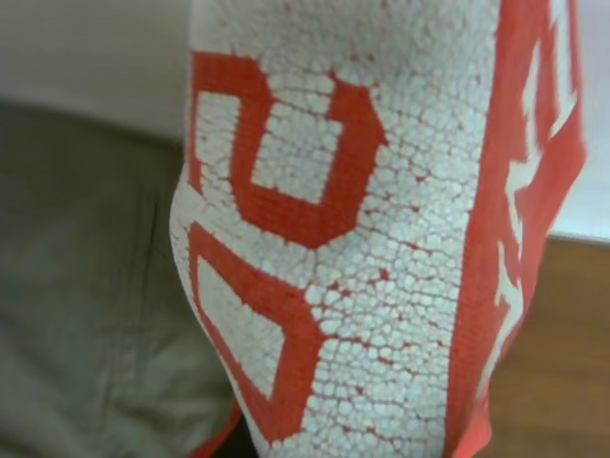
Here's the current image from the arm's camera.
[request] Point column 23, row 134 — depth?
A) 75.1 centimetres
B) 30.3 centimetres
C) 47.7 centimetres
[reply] B)
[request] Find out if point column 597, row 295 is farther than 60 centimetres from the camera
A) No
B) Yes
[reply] A)
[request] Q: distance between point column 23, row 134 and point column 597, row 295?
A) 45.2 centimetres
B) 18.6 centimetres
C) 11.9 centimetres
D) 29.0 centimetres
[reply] A)
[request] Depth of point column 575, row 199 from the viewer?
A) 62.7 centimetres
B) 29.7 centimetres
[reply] B)
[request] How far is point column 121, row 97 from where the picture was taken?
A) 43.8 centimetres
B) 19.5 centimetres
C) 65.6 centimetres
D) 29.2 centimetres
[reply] D)
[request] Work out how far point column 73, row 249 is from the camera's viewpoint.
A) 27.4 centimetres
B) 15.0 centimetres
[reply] A)
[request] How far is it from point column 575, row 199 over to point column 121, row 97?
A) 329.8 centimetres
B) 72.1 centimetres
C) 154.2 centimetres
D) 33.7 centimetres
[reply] D)
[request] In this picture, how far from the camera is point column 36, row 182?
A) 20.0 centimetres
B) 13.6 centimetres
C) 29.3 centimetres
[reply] C)
